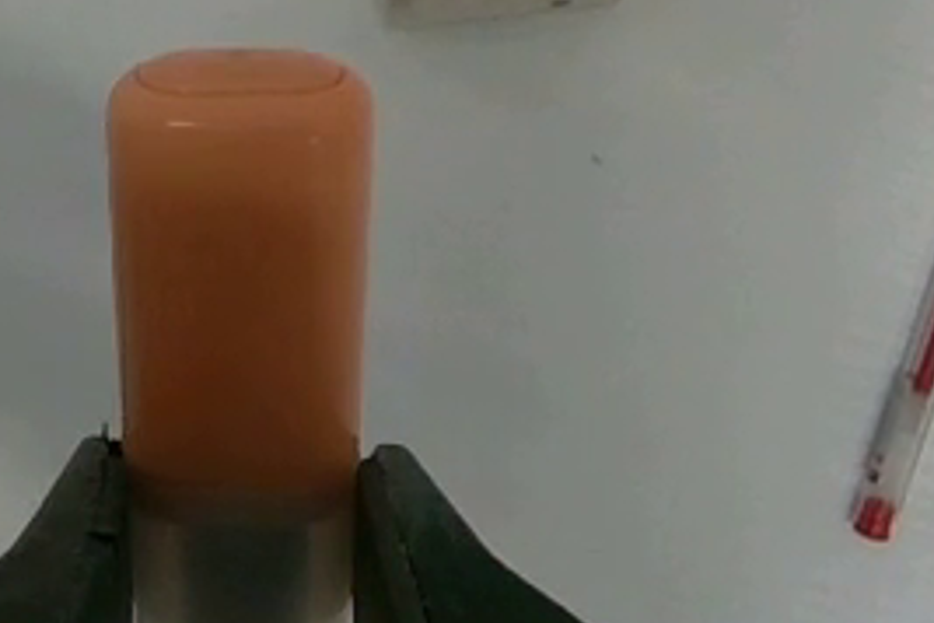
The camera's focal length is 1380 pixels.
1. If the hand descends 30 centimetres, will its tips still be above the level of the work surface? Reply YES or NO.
NO.
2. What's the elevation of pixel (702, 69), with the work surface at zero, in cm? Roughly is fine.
0
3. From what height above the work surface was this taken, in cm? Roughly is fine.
32
